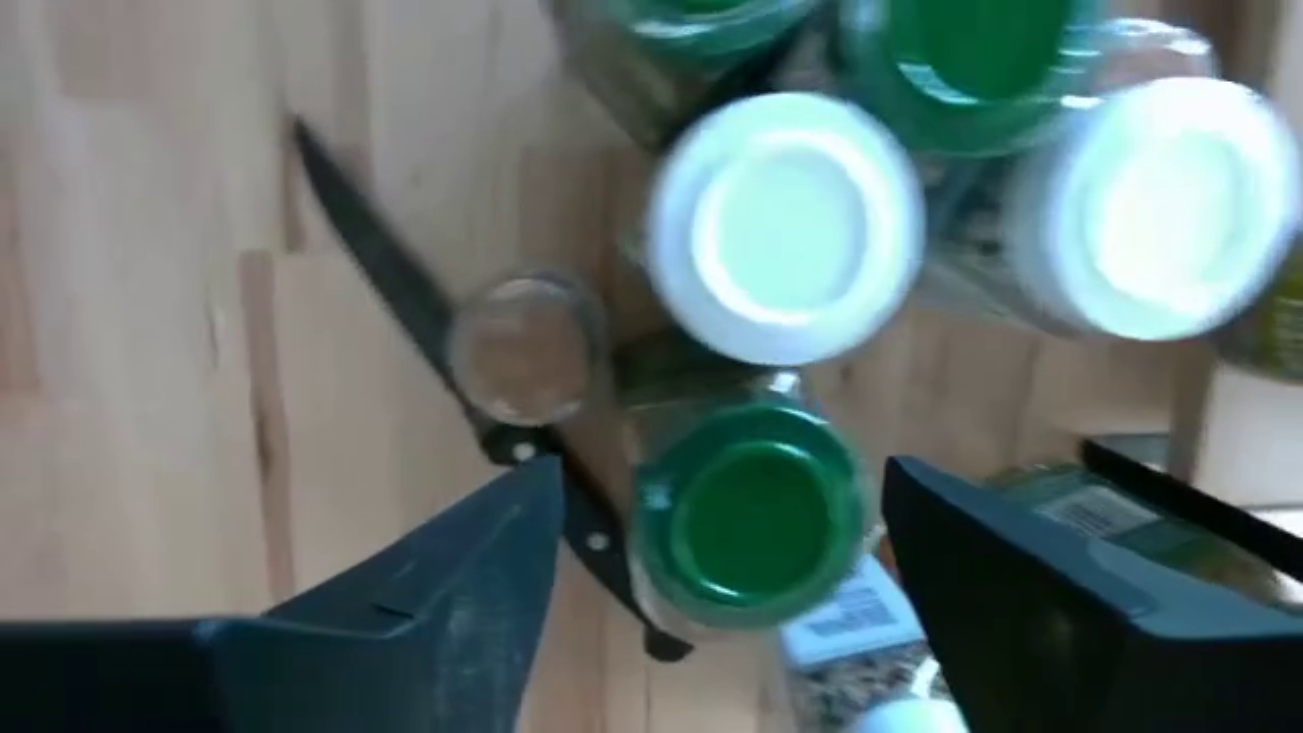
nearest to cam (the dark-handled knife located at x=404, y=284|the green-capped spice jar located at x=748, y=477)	The green-capped spice jar.
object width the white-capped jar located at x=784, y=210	4.6cm.
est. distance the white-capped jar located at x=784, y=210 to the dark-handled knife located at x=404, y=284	13.9cm.
